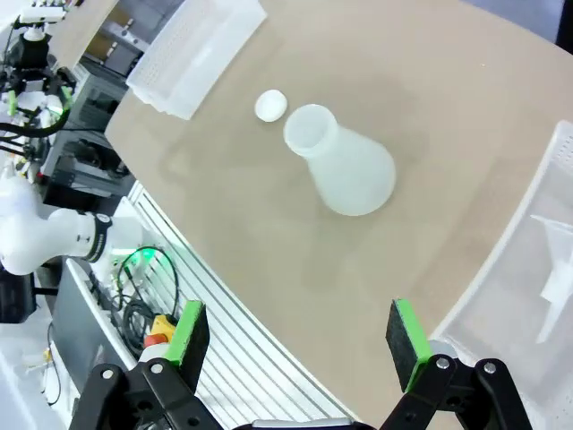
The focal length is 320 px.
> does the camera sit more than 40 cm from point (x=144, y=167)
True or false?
True
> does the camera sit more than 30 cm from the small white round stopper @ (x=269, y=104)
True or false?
True
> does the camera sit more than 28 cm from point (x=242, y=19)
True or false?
True
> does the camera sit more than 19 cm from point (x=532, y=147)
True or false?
True
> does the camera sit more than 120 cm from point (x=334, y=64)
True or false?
False
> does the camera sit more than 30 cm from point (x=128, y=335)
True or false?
True
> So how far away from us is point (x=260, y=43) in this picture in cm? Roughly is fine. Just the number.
56
